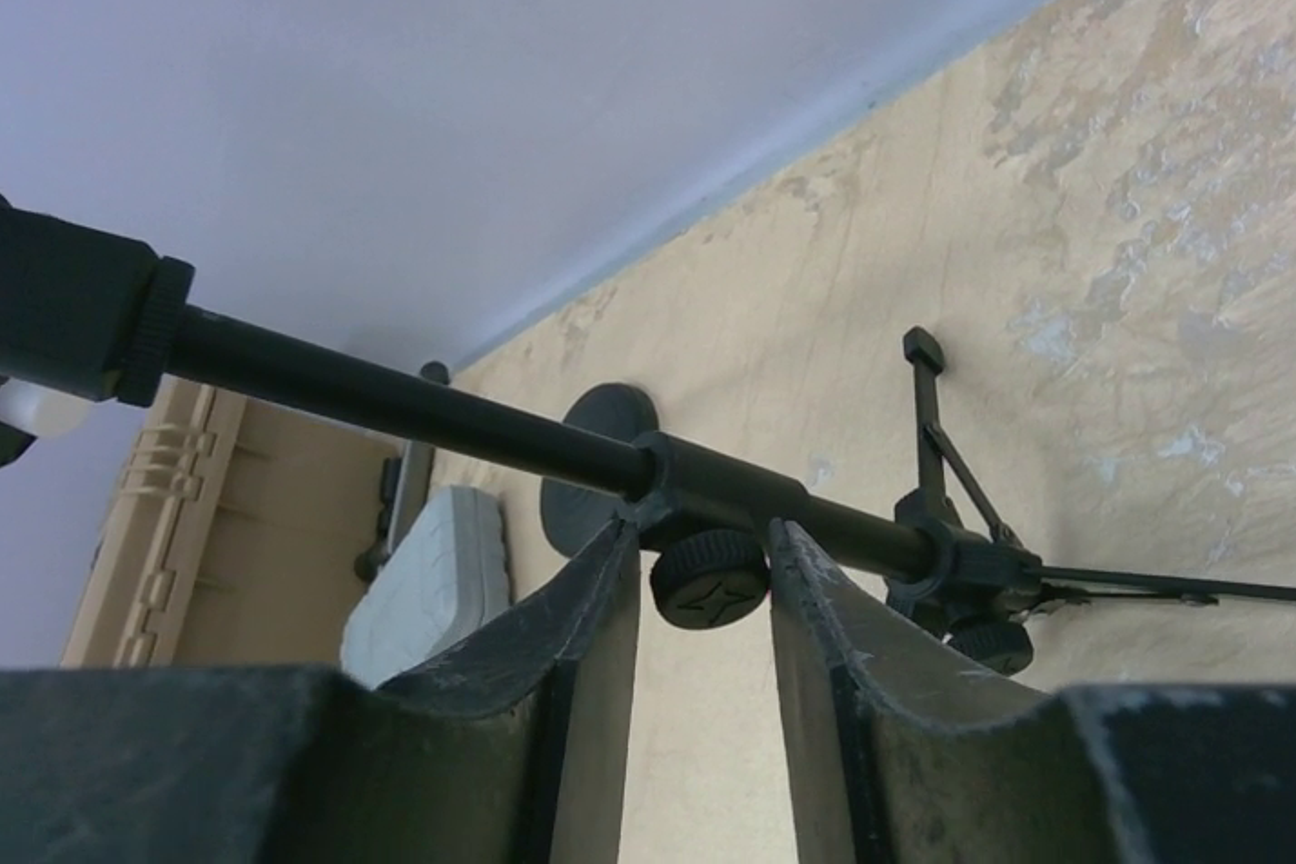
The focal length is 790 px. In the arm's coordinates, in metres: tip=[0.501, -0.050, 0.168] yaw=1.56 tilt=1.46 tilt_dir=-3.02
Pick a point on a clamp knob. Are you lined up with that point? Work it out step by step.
Clamp knob: pixel (708, 578)
Where the gripper would land if it went straight down: (701, 578)
Gap right in the picture ≈ 0.008 m
Gap up in the picture ≈ -0.005 m
Picture right, in the arm's axes = (cos(yaw), sin(yaw)) = (cos(1.56), sin(1.56)) = (0.011, 1.000)
Picture up, in the arm's axes = (-sin(yaw), cos(yaw)) = (-1.000, 0.011)
Move = gap right × picture right + gap up × picture up = 0.008 × (0.011, 1.000) + (-0.005) × (-1.000, 0.011) = (0.005, 0.008) m
Target = tip + move = (0.501, -0.050) + (0.005, 0.008) = (0.506, -0.042) m
Length of the move = √(0.005² + 0.008²) = 0.009 m
Lined up (within 0.02 m)? 0.009 < 0.02, so yes
